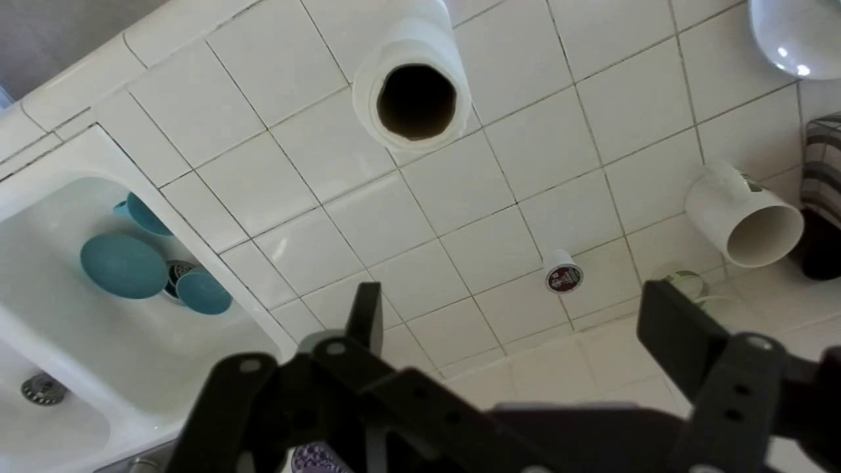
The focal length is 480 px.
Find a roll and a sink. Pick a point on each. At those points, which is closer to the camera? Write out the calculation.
Roll: at (421, 49), depth ≈ 26.3 cm
Sink: at (118, 354), depth ≈ 88.7 cm
Comparison: 26.3 < 88.7
Closer to the camera: roll
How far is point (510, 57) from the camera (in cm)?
52.3
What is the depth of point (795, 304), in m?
0.645
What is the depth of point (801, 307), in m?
0.640
